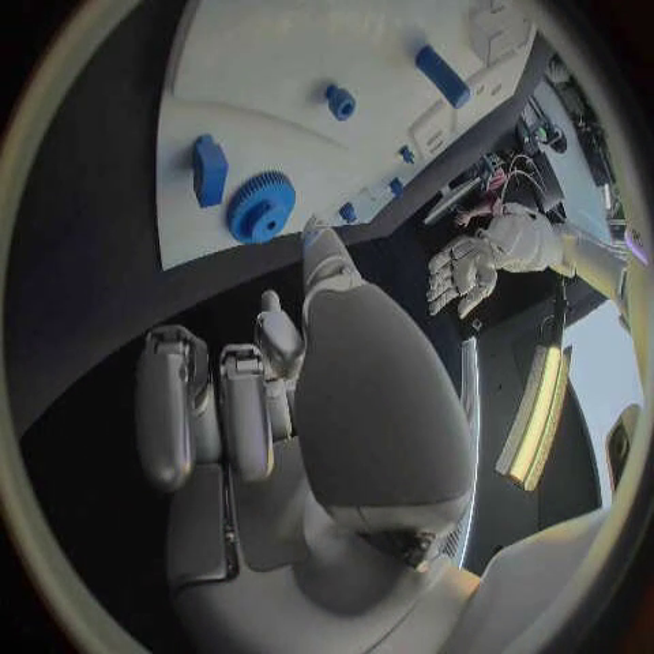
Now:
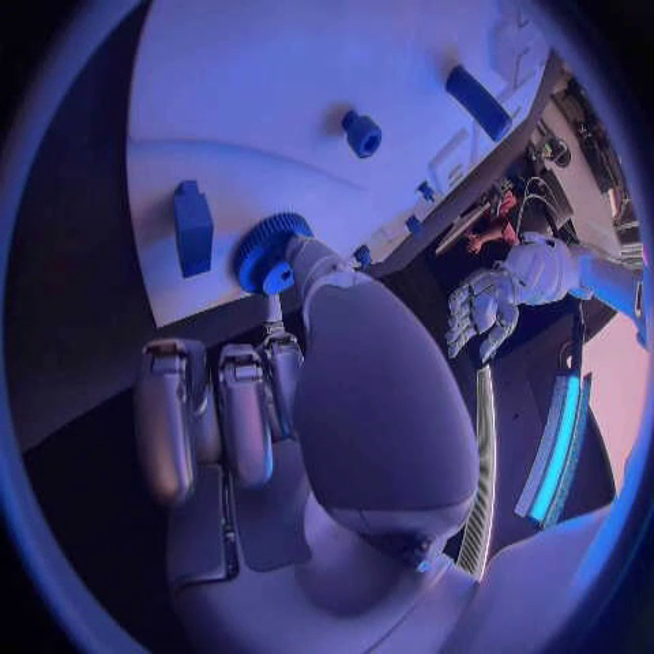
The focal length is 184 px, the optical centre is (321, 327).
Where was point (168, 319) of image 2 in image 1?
[172, 262]
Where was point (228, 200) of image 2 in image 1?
[232, 153]
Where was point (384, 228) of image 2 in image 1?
[368, 187]
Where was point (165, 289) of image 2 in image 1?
[172, 235]
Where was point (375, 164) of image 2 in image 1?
[353, 126]
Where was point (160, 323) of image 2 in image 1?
[165, 266]
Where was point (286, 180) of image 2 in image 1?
[279, 138]
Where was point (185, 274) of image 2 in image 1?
[200, 205]
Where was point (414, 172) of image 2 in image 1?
[393, 136]
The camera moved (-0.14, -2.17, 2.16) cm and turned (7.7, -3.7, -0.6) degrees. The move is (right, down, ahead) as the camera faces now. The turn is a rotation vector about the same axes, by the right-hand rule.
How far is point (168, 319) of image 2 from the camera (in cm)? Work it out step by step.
Same point in image 1: (172, 262)
Lens distortion: too large to triangulate
Depth by eye ≈ 10.7 cm
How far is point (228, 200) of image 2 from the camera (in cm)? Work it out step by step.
Same point in image 1: (232, 153)
Lens distortion: too large to triangulate
Depth by eye ≈ 7.3 cm
